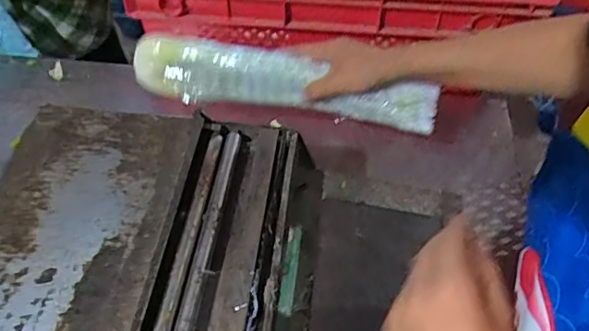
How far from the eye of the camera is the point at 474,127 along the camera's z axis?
75.8 centimetres

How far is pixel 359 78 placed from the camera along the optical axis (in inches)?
24.05

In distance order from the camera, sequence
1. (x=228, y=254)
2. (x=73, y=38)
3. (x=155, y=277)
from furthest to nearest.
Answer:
(x=73, y=38), (x=228, y=254), (x=155, y=277)

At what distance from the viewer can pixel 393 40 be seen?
77.7 cm

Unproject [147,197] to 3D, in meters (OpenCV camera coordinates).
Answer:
(-0.135, 0.029, 0.482)

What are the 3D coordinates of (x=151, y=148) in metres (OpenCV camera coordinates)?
(-0.141, -0.017, 0.518)

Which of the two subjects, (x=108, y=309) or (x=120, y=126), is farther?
(x=120, y=126)

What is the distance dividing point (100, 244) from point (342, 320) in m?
0.22

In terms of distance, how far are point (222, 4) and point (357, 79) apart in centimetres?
26.0

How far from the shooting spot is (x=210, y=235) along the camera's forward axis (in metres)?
0.46

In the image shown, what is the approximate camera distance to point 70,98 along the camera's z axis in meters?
0.83

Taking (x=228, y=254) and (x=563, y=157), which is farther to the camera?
(x=228, y=254)

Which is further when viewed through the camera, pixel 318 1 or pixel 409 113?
pixel 318 1

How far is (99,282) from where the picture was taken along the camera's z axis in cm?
43.0

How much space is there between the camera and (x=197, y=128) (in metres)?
0.53

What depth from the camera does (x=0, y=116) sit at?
77.9cm

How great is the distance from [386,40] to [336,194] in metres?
0.32

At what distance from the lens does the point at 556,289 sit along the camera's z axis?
0.27m

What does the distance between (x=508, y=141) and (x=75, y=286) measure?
59.4 cm

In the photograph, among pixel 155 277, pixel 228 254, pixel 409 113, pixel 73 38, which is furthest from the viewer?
pixel 73 38

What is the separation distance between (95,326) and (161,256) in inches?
2.79

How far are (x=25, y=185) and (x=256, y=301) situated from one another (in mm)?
257

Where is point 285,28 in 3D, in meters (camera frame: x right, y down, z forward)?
(-0.013, -0.202, 0.774)
